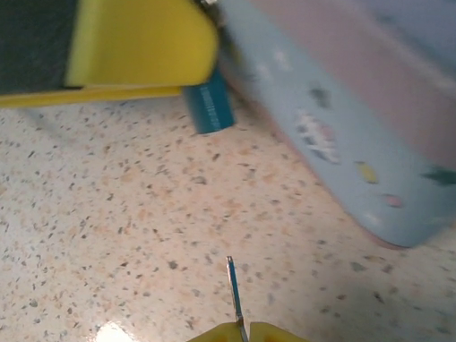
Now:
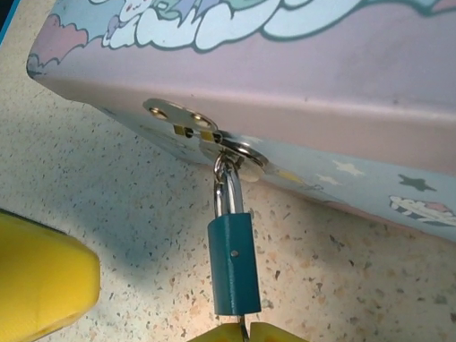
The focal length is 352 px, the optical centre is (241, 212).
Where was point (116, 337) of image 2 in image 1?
[30, 195]
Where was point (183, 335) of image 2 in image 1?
[109, 199]
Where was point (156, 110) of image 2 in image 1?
out of view
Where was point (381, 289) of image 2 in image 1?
[303, 181]
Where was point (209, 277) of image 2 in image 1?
[147, 150]
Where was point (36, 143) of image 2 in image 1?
out of view
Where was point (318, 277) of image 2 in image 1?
[253, 164]
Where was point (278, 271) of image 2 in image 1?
[217, 154]
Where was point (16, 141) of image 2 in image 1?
out of view
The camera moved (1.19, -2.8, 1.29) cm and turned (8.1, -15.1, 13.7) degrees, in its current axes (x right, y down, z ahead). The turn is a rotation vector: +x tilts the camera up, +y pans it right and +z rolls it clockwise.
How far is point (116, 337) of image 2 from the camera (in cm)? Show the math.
Same point in image 1: (30, 195)
Lens distortion: small
Corrected for the turn = (30, 195) rotated by (-8.1, 15.1, -13.7) degrees = (146, 279)
Disparity in y = 279 - 337 = -58 px
Pixels from centre = 279 - 212 = 67 px
Depth = (focal length · move down - pixels from centre · move ahead) / disparity = (352 · (-2.8) - 67 · 1.29) / (-58) = (-985.6 - 86.43) / (-58) = -1072.03 / (-58) = 18.5 cm
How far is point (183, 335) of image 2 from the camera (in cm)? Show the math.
Same point in image 1: (109, 199)
Lens distortion: small
Corrected for the turn = (109, 199) rotated by (-8.1, 15.1, -13.7) degrees = (212, 267)
Disparity in y = 267 - 335 = -68 px
Pixels from centre = 267 - 212 = 55 px
Depth = (focal length · move down - pixels from centre · move ahead) / disparity = (352 · (-2.8) - 55 · 1.29) / (-68) = (-985.6 - 70.95) / (-68) = -1056.55 / (-68) = 15.5 cm
